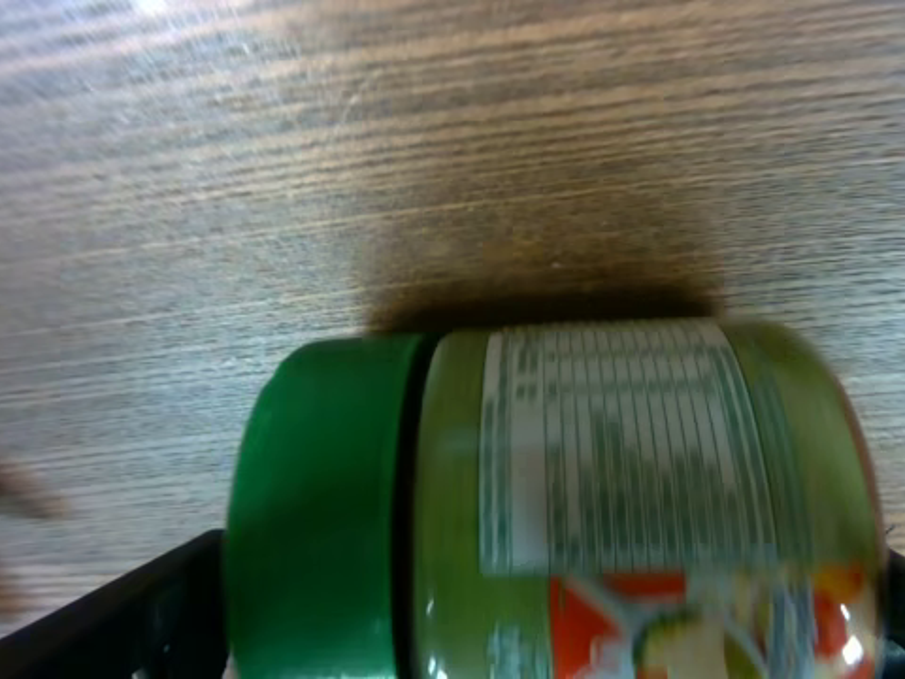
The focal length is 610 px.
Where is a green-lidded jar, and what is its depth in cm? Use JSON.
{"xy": [549, 500], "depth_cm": 7.6}
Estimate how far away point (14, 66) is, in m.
0.099
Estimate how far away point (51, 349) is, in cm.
13.1
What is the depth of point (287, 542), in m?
0.077
